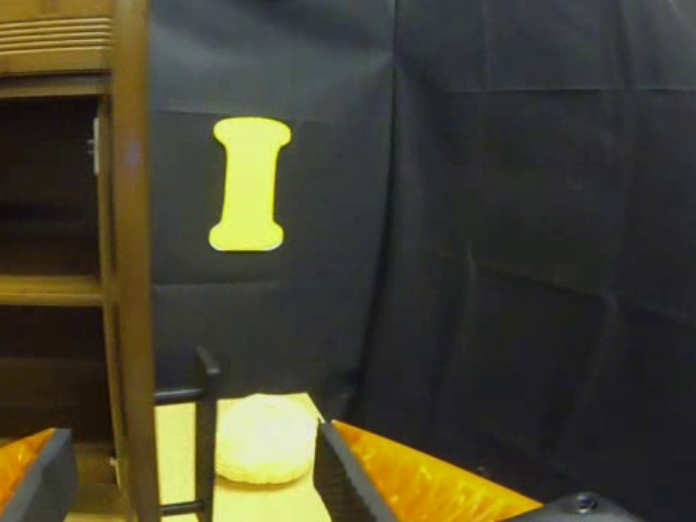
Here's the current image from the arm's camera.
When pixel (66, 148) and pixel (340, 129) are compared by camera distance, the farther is pixel (340, 129).
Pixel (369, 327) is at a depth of 1332 mm.
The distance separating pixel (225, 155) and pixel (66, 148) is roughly 393 mm.
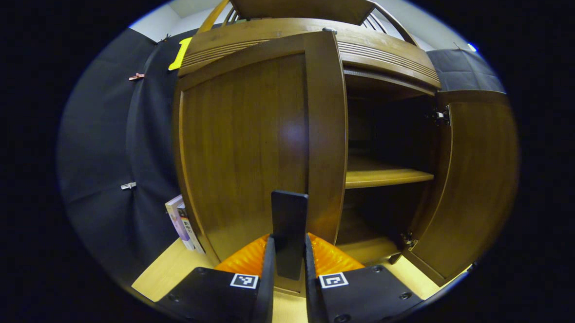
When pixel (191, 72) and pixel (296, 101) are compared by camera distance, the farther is pixel (191, 72).
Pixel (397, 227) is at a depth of 355 mm.
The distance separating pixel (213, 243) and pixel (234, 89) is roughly 352 mm.
